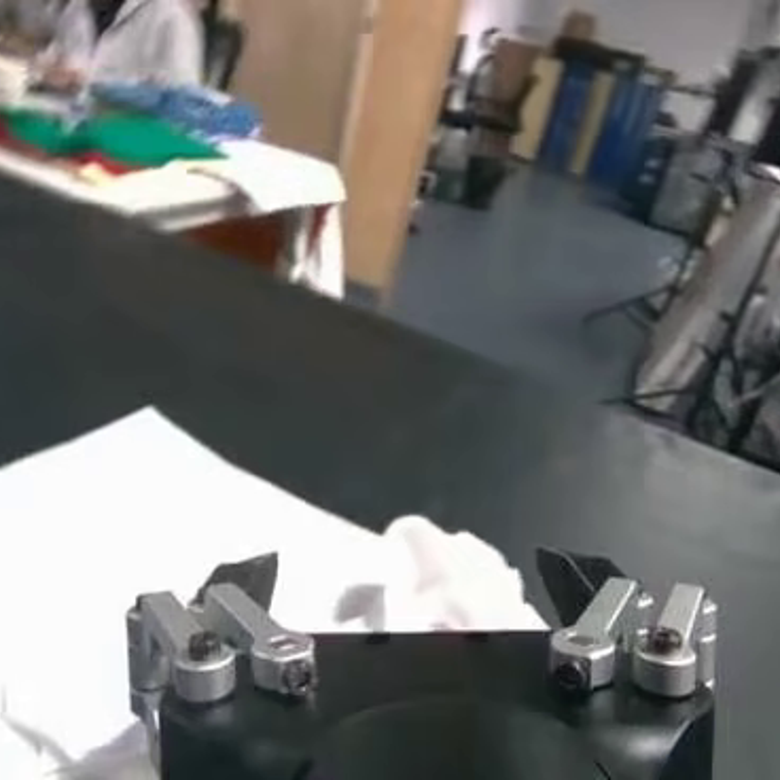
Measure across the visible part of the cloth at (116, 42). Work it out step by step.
True span ≈ 41.7 cm
Opposite edges: (51, 42), (202, 42)
Span in the image = 202 - 51 = 151 px
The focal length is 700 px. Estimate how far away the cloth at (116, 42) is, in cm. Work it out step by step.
Depth = focal length × true span / span in the image = 700 × 41.7 / 151 = 193.3 cm
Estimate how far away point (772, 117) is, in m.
1.846
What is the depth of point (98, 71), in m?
1.890
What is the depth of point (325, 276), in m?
1.384
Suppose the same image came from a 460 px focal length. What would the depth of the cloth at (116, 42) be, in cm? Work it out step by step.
Depth = focal length × true span / span in the image = 460 × 41.7 / 151 = 127.0 cm
